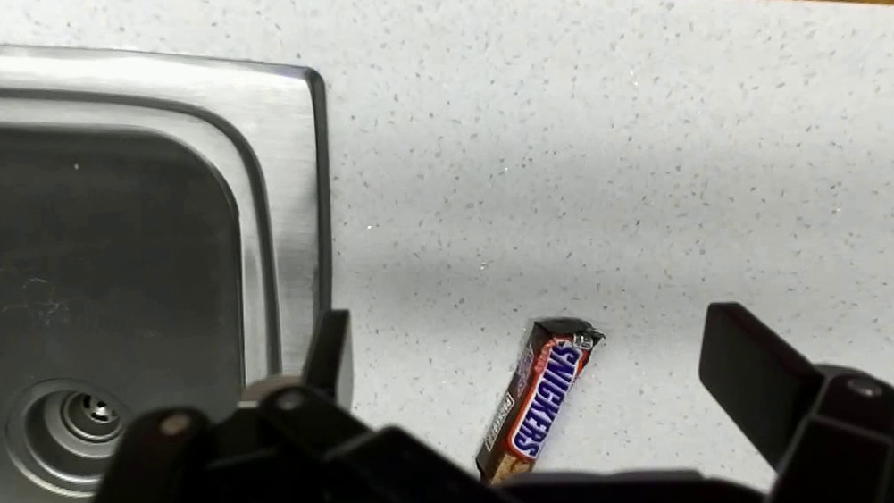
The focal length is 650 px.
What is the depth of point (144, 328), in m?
0.514
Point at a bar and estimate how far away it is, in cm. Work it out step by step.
Position in the image: (542, 393)
Endpoints: (509, 387), (558, 413)
Span in the image = √((558 - 509)² + (413 - 387)²) = 55 px
Actual span ≈ 3.1 cm
Depth = focal length · actual span / span in the image = 650 · 3.1 / 55 = 36.6 cm
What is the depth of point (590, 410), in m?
0.395
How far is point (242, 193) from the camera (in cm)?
34.7
